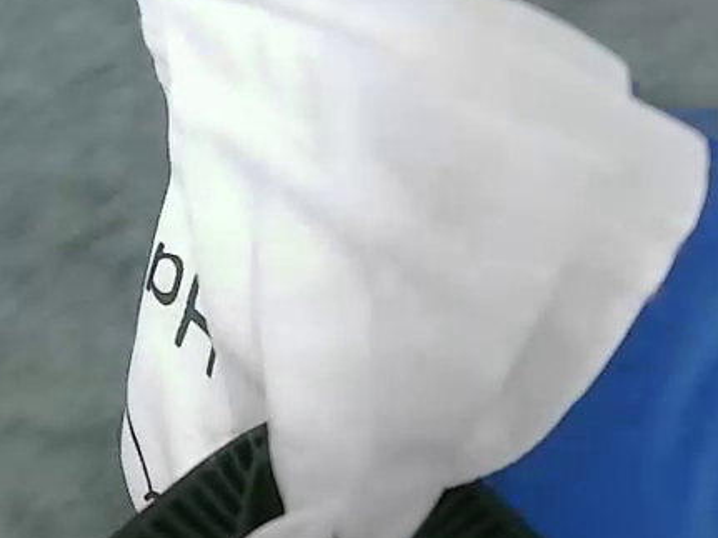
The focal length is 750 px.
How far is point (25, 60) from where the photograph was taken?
0.297 metres

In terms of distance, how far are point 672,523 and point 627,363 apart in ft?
0.167

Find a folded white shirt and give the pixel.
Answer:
(390, 240)

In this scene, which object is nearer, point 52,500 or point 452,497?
point 452,497

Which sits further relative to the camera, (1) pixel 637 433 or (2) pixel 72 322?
(2) pixel 72 322

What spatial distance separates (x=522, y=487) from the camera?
0.748 feet

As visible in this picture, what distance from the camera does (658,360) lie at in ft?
0.771

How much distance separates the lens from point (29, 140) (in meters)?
0.292

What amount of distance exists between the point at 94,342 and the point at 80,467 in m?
0.046

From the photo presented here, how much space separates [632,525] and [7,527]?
0.699 feet

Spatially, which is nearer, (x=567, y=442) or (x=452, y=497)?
(x=452, y=497)

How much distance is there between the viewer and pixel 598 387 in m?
0.234

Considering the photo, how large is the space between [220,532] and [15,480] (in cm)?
20.5

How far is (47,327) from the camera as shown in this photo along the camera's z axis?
28.1 cm

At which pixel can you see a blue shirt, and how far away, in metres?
(690, 473), 0.230 metres

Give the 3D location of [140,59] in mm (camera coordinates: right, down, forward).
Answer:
(-85, -81, 304)

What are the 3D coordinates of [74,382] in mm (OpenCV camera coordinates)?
(-104, 42, 279)

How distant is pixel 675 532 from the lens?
0.735ft

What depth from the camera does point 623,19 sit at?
1.134ft
